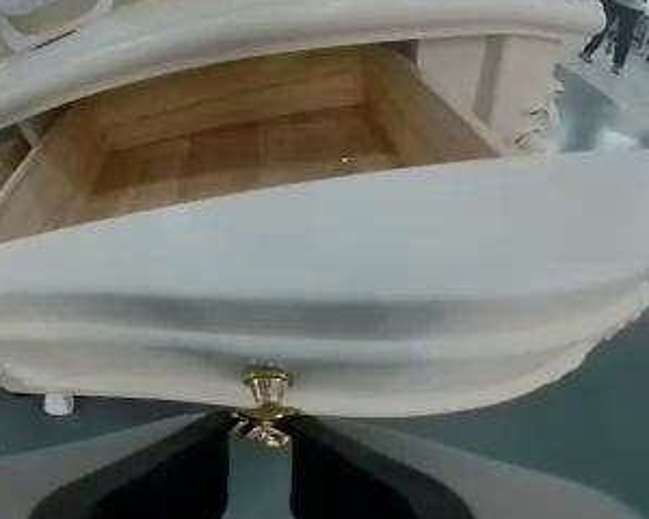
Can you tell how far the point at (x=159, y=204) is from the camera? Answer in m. The depth of the point at (x=159, y=204) is 0.255 meters.
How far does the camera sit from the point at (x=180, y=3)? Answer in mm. The point at (x=180, y=3) lies at roughly 239 millimeters from the camera.
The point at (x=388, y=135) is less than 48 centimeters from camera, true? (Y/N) Y
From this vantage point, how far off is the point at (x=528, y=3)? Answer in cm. Seen from the camera, the point at (x=528, y=3) lies at a depth of 17.8 centimeters.
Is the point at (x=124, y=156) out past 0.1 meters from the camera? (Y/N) Y
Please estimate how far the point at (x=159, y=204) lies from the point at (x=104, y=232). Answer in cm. Measured in 3D, the distance from the point at (x=159, y=204) to the point at (x=104, y=232) is 17.8 centimeters.
